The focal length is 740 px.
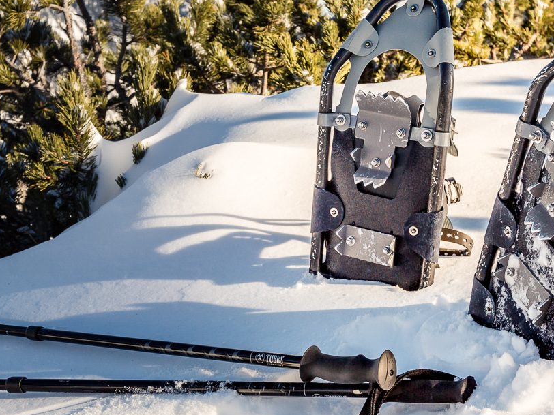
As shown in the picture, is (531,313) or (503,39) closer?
(531,313)

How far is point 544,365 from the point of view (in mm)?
2419

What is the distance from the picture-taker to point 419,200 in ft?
9.82

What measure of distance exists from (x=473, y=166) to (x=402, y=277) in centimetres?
122

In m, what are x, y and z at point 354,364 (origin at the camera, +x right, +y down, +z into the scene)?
(0.22, 0.47, 2.29)

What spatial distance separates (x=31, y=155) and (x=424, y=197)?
268cm

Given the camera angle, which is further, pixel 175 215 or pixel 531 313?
pixel 175 215

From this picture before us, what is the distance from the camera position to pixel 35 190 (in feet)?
15.0

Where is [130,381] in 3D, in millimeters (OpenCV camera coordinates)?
(-522, 615, 2599)

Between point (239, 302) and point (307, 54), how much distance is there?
3.09 m

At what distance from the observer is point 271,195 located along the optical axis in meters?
3.90

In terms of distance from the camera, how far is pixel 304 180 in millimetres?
3967

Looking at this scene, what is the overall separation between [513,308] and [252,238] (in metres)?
1.34

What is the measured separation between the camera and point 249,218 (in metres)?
3.75

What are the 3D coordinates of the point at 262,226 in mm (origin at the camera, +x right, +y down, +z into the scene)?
(-83, 91, 3698)

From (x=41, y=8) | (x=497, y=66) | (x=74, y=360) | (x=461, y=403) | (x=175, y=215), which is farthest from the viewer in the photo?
(x=497, y=66)

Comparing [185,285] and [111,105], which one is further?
[111,105]

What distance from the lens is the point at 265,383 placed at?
8.05 feet

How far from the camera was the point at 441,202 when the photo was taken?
2952 millimetres

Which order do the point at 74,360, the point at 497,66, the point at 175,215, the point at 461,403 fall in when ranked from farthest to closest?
1. the point at 497,66
2. the point at 175,215
3. the point at 74,360
4. the point at 461,403

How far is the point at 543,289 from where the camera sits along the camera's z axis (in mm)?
2530

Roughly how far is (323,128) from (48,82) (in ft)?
10.3

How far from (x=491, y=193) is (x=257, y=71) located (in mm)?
2959
